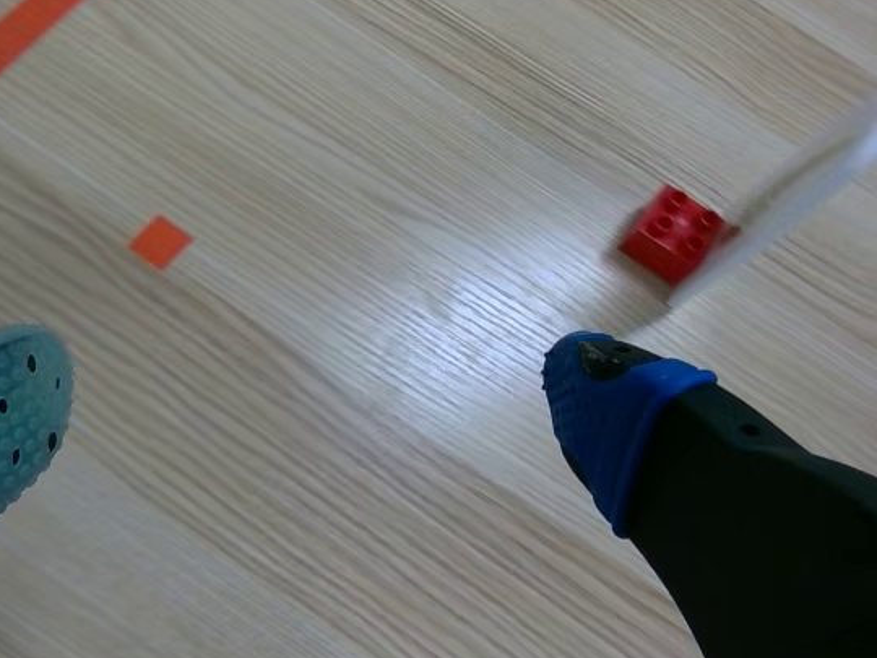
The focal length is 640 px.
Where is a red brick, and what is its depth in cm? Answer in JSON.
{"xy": [676, 234], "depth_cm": 30.0}
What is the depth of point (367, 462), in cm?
26.6
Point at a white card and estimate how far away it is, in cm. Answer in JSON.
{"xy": [796, 195], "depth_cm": 23.4}
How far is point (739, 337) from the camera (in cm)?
31.4
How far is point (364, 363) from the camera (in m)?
0.28
